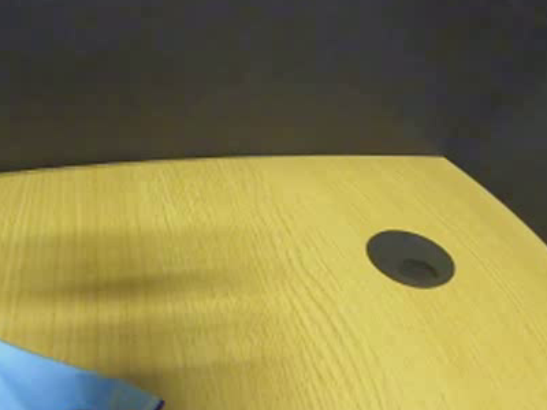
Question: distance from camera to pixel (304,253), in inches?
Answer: 11.6 in

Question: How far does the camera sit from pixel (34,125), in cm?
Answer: 28.3 cm

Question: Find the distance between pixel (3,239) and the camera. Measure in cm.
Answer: 24.6 cm

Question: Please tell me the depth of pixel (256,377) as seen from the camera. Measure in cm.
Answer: 20.3 cm

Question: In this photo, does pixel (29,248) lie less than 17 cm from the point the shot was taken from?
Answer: no

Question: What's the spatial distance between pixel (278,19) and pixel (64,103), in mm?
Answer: 169 mm

